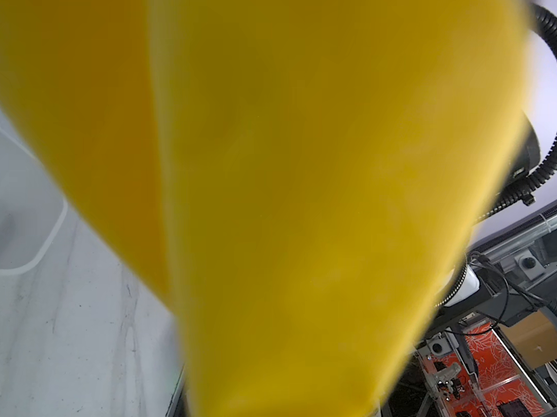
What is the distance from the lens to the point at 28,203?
0.420 meters

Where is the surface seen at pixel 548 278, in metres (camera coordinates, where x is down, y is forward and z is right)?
(0.133, 0.661, 0.546)

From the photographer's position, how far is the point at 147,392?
0.444 m

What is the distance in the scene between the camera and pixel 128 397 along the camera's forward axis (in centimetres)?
41.7

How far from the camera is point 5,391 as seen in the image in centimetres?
31.7

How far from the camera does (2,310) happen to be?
35.6 cm

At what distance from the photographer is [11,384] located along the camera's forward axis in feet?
1.060

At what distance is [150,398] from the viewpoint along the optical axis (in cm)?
44.3

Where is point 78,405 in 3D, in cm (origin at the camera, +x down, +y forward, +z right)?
(19.8, 36.3, -21.1)

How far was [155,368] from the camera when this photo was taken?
1.571ft

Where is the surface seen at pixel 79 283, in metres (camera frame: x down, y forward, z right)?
(0.092, 0.453, -0.253)

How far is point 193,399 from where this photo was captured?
6.6cm
